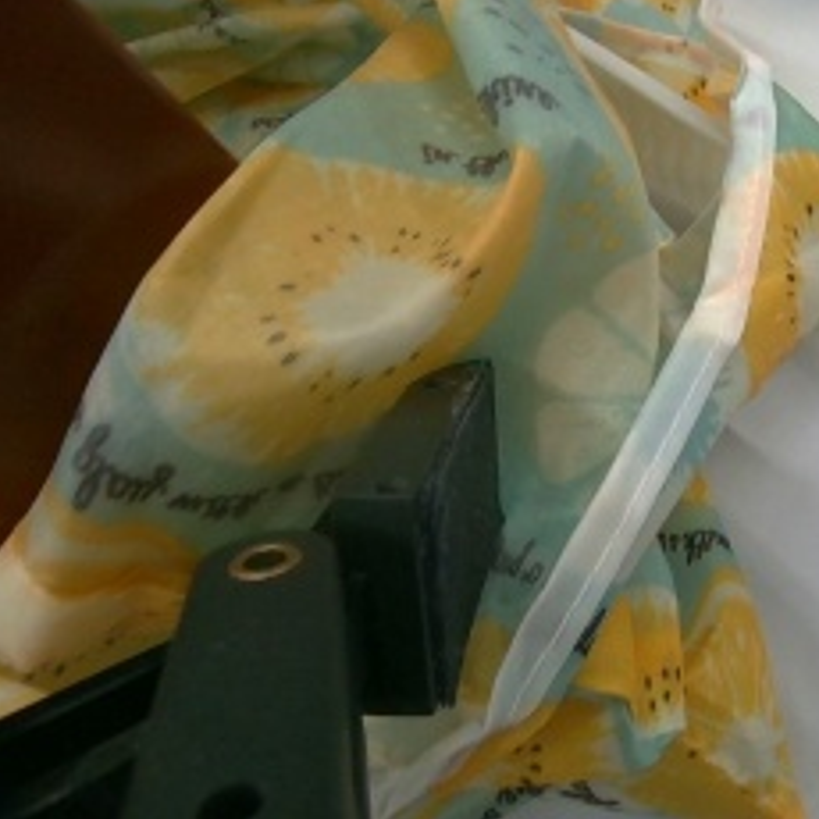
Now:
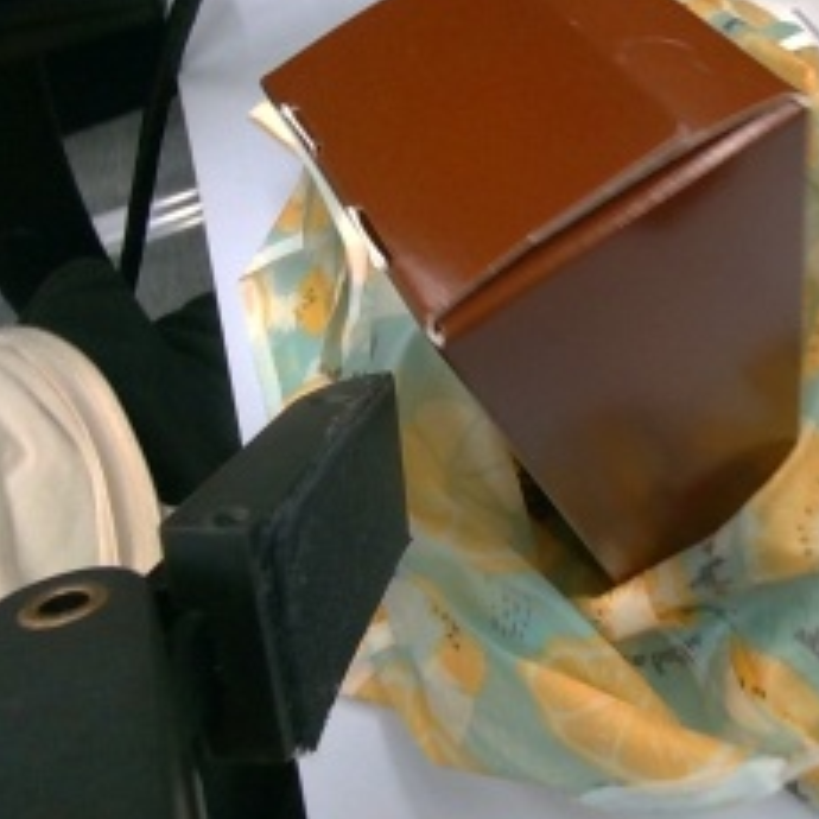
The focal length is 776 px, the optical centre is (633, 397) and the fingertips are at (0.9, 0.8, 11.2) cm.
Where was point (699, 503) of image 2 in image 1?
[63, 340]
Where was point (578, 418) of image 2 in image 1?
out of view
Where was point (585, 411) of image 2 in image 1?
out of view
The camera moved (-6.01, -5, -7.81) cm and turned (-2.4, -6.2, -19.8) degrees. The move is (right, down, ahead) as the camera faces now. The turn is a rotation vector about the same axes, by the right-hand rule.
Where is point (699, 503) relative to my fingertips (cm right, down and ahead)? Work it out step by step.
In image 1: (63, 340)
Lens distortion: small
Without the rotation = (63, 340) rotated by (2.4, 6.2, 19.8) degrees = (231, 147)
Disparity in x = 231 - 699 = -468 px
Pixels from centre = 231 - 633 = -402 px
Depth = (focal length * move right - pixels from centre * move ahead) / disparity = (776 * (-6.01) - (-402) * (-7.81)) / (-468) = (-4663.76 - 3139.62) / (-468) = -7803.38 / (-468) = 16.7 cm
Right of the camera = (x - centre x) * depth / focal length = (699 - 633) * 16.7 / 776 = 1.4 cm
Down from the camera = (y - centre y) * depth / focal length = (503 - 397) * 16.7 / 776 = 2.3 cm
From the fingertips = (right, down, depth) - fingertips = (1.4, 2.3, 16.7) - (0.9, 0.8, 11.2) = (0.5, 1.5, 5.5) cm
Between the fingers? no
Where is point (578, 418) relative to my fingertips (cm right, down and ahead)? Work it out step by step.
In image 1: out of view, so can't triangulate
Depth: about 12.0 cm
Right of the camera = (x - centre x) * depth / focal length = (578 - 633) * 12.0 / 776 = -0.9 cm
Down from the camera = (y - centre y) * depth / focal length = (418 - 397) * 12.0 / 776 = 0.3 cm
From the fingertips = (right, down, depth) - fingertips = (-0.9, 0.3, 12.0) - (0.9, 0.8, 11.2) = (-1.8, -0.5, 0.8) cm
Between the fingers? maybe
